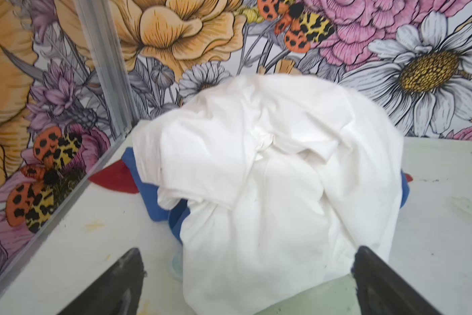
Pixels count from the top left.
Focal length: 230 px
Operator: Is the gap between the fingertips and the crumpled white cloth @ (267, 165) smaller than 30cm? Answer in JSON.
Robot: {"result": true}
